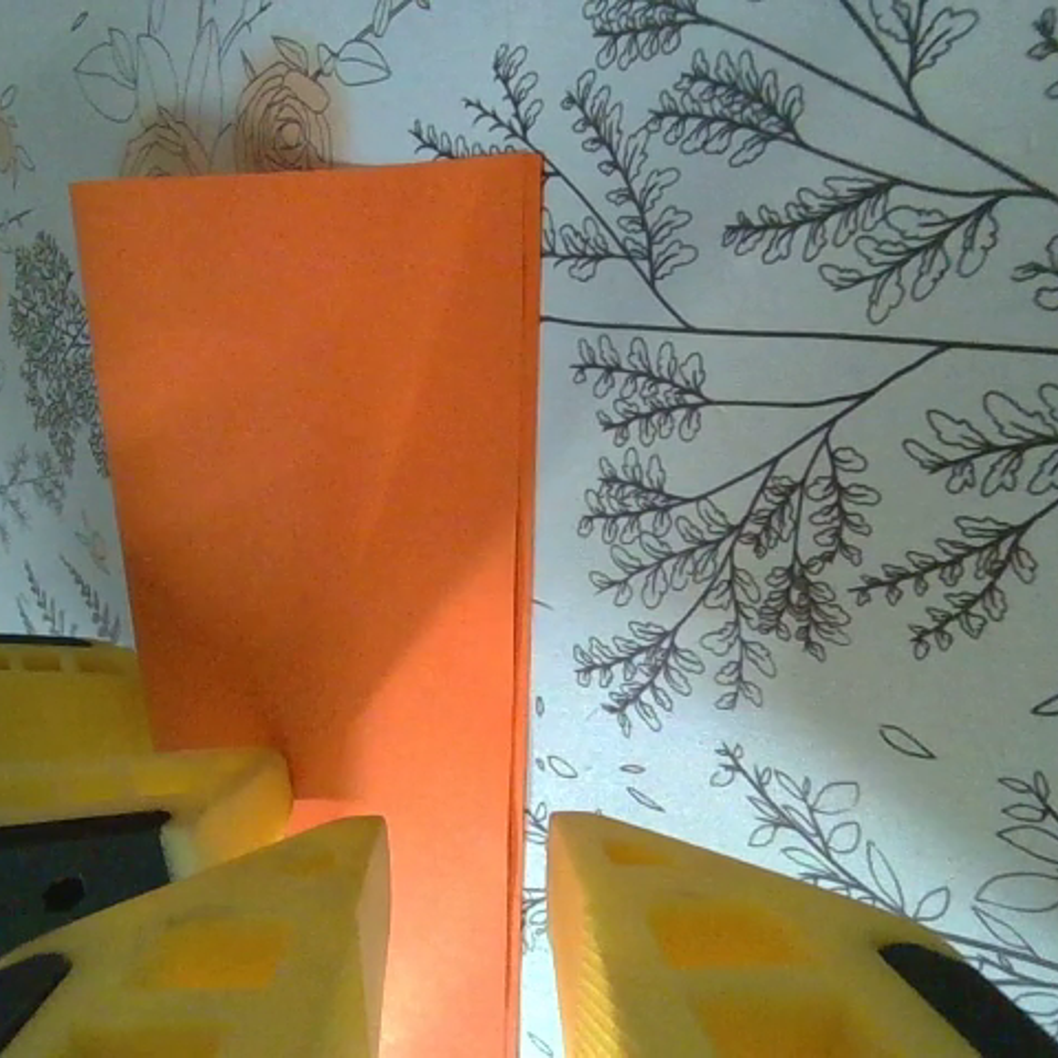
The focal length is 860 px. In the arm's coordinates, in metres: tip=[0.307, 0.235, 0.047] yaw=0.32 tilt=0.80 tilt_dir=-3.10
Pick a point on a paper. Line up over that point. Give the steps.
Paper: at (316, 336)
Where the gripper would land: (643, 743)
Offset right in the picture ≈ -0.054 m
Offset up in the picture ≈ 0.055 m
Picture right, in the arm's axes = (cos(yaw), sin(yaw)) = (cos(0.32), sin(0.32)) = (0.949, 0.315)
Picture up, in the arm's axes = (-sin(yaw), cos(yaw)) = (-0.315, 0.949)
Move = offset right * picture right + offset up * picture up = -0.054 * (0.949, 0.315) + 0.055 * (-0.315, 0.949) = (-0.069, 0.035) m
Target = tip + move = (0.307, 0.235) + (-0.069, 0.035) = (0.238, 0.270) m
Distance to move = sqrt((-0.069)^2 + 0.035^2) = 0.077 m
Lined up already (within 0.02 m)? 0.077 >= 0.02, so no
